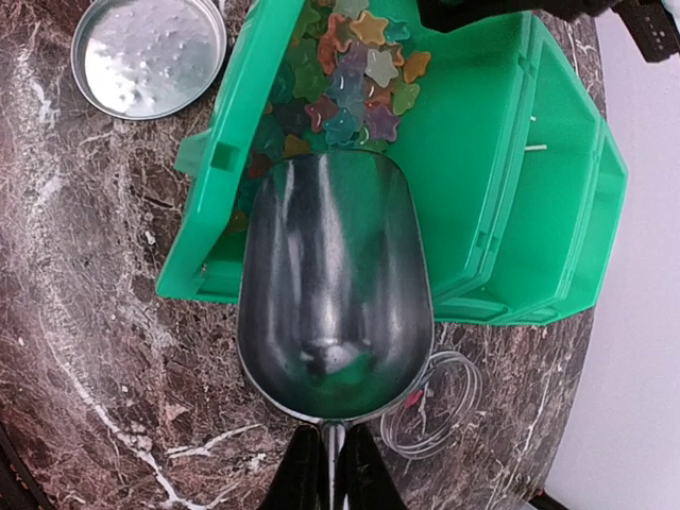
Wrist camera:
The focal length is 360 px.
> How much further from the camera does the spot at pixel (x=587, y=436) appear to be than the spot at pixel (x=274, y=140)?
345 millimeters
> Pick the farther one: the spot at pixel (x=285, y=284) or the spot at pixel (x=151, y=293).
the spot at pixel (x=151, y=293)
> Could you estimate how far the spot at pixel (x=251, y=28) is from the camera?
86 millimeters
> What's the depth of the spot at pixel (x=361, y=465) in this frame?
69 millimeters
> Checking: how far is the spot at pixel (x=553, y=483) from my camera right now?
578 millimeters
> Distance from the spot at pixel (x=251, y=28) to the spot at pixel (x=361, y=465)?
113 millimeters
> Find the real distance, not the image one, between the spot at pixel (x=285, y=284) and the spot at pixel (x=274, y=140).
94 millimeters
